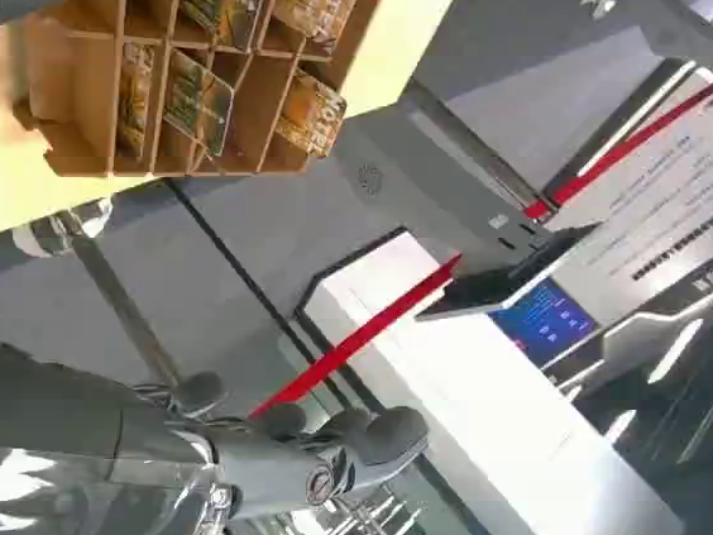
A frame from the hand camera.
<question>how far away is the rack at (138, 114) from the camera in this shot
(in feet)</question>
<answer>Roughly 1.1 ft.</answer>
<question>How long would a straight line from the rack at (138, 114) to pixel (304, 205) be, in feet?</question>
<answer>Roughly 7.9 ft.</answer>
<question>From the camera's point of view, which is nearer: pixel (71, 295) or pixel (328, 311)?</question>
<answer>Pixel (71, 295).</answer>
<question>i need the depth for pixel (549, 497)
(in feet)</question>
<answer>Roughly 11.4 ft.</answer>
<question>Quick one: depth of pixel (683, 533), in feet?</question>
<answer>Roughly 12.0 ft.</answer>
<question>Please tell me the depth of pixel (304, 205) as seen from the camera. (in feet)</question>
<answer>Roughly 8.9 ft.</answer>
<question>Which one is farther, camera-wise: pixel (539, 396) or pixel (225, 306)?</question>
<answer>Pixel (539, 396).</answer>
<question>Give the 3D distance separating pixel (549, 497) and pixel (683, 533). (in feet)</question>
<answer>Roughly 3.1 ft.</answer>
